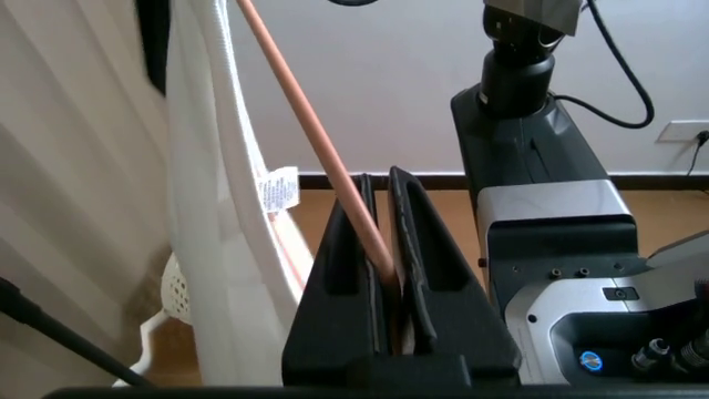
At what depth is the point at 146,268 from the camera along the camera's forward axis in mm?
1167

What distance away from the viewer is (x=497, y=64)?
0.45 meters

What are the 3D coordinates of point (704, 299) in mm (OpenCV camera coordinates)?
(250, 71, 252)

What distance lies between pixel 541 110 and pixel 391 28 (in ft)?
2.48

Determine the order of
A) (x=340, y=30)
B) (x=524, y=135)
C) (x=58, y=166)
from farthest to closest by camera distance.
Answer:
1. (x=340, y=30)
2. (x=58, y=166)
3. (x=524, y=135)

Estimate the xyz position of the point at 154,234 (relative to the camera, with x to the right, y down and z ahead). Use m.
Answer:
(-0.657, 0.116, 1.186)

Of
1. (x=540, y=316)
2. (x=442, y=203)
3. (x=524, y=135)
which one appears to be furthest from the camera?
(x=442, y=203)

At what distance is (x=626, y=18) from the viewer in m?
1.01

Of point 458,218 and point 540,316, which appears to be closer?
point 540,316

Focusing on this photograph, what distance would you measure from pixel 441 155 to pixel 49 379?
1346mm

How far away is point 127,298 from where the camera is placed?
3.561ft

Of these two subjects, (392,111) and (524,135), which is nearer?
(524,135)

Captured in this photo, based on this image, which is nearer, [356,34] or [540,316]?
[540,316]

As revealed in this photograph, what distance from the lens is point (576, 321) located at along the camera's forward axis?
1.028 ft

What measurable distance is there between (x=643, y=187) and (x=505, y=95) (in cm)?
133.2

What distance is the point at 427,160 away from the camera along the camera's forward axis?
1451 mm

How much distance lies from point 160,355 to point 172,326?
0.326 feet

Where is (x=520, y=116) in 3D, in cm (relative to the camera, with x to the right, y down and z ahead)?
(21.8, -10.7, 46.2)

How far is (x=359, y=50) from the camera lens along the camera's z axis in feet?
3.74

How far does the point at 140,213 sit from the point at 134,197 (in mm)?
57

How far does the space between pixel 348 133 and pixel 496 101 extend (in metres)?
0.94

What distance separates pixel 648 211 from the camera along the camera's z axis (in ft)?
4.30

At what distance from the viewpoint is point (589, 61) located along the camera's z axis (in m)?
1.11
